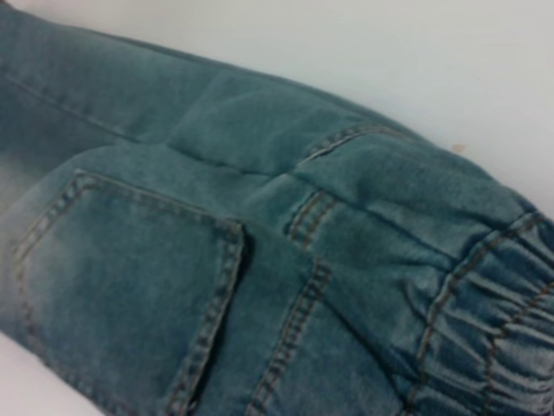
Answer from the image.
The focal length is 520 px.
Depth of the point at (422, 13) from the viewer? Answer in centimeters. Just the number. -> 29.0
Depth of the point at (190, 24) from the viewer? Answer in centimeters. Just the number. -> 35.6
Depth of the point at (21, 360) from the viewer? Answer in centimeters. Just the number. -> 28.7
Depth of the point at (192, 41) from the viewer? Answer in centimeters. Just the number. -> 34.9
